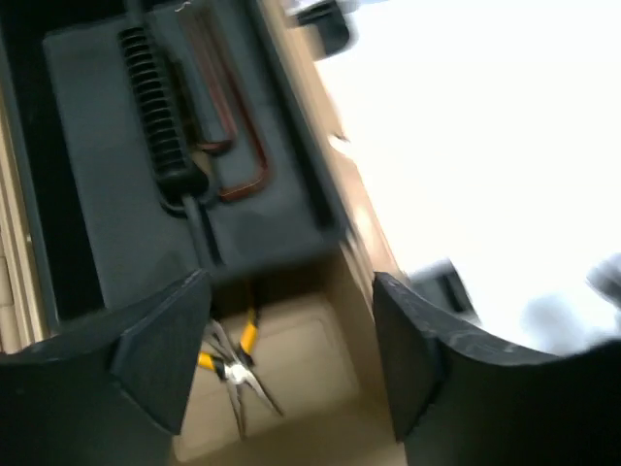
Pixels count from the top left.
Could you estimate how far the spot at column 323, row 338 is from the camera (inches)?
15.9in
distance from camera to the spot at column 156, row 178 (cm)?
25.6cm
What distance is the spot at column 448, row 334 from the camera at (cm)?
8.5cm
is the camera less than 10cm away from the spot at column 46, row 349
yes
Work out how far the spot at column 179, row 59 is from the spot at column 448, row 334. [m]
0.325m
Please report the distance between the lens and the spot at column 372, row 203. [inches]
10.4in
